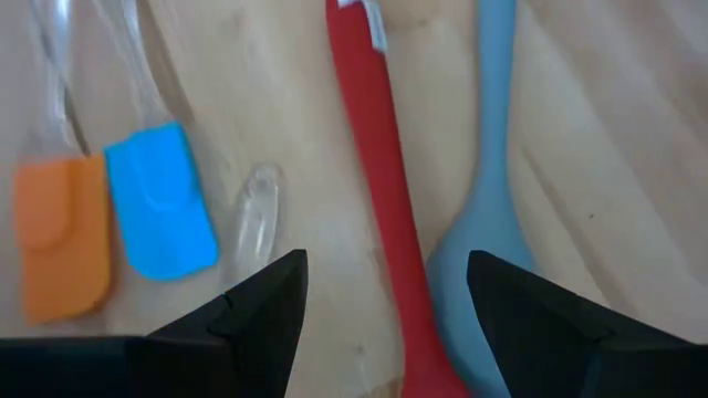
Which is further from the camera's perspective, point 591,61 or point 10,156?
point 591,61

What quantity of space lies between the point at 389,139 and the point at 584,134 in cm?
10.1

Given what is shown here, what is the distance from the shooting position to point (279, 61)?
6.48 inches

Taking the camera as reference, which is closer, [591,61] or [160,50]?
[160,50]

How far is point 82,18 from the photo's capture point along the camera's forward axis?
158 millimetres

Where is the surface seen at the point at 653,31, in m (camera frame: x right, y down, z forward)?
(0.161, -0.093, 0.193)

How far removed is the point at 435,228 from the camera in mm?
154

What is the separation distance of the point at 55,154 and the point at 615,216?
0.802 feet

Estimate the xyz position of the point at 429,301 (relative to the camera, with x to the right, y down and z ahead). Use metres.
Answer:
(0.029, 0.039, 0.142)

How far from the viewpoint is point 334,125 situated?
0.525 feet

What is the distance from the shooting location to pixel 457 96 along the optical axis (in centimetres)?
17.0

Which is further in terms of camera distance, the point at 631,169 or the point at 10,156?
the point at 631,169

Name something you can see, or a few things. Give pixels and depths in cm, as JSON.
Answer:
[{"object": "red whisk", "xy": [376, 188], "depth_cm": 14.7}, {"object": "grey-blue spatula", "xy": [481, 222], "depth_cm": 15.5}]

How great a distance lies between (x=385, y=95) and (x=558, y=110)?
9.0cm

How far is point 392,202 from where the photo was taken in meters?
0.146

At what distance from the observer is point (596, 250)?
160 millimetres

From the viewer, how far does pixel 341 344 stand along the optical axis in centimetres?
13.9

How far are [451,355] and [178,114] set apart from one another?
150 millimetres
